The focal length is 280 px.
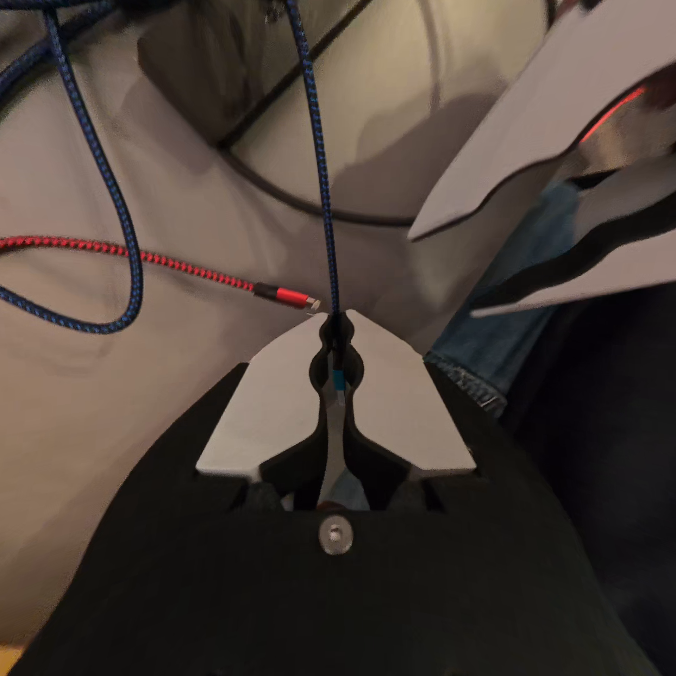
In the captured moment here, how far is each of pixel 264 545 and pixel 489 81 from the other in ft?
0.71

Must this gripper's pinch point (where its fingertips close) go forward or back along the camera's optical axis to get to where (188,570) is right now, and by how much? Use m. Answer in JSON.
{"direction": "back", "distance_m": 0.098}

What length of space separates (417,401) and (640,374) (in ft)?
0.60

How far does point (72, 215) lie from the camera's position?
102mm

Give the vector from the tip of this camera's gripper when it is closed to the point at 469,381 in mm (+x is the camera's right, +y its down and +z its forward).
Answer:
(104, 45, 80)

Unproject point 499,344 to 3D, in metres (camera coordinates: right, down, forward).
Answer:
(0.132, 0.006, 0.232)

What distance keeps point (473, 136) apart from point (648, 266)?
2.61 inches

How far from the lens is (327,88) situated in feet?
0.40

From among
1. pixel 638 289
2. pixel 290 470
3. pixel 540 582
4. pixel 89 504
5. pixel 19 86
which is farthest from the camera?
pixel 638 289

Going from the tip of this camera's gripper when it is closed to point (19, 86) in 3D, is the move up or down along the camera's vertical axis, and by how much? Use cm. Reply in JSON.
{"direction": "up", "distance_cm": 6.9}

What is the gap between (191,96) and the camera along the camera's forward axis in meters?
0.10

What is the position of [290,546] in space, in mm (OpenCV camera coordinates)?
(-8, 35, 47)

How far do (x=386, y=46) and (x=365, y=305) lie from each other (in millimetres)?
115

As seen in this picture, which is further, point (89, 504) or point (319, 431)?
point (89, 504)

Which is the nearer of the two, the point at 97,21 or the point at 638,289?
the point at 97,21

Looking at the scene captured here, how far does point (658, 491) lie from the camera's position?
0.14 meters

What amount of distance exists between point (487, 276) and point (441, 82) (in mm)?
145

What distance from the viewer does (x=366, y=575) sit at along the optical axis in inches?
1.74

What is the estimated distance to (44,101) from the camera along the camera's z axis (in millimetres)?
93

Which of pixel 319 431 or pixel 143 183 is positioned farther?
pixel 143 183

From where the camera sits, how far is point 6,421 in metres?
0.11

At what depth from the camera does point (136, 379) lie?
0.12m

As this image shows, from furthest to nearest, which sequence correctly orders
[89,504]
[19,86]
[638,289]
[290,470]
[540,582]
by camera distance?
[638,289] > [89,504] > [19,86] > [290,470] > [540,582]

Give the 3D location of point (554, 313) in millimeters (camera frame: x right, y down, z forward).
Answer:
(181, -20, 237)

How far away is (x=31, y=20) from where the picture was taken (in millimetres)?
87

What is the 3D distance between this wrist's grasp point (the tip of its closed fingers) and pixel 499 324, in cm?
16.4
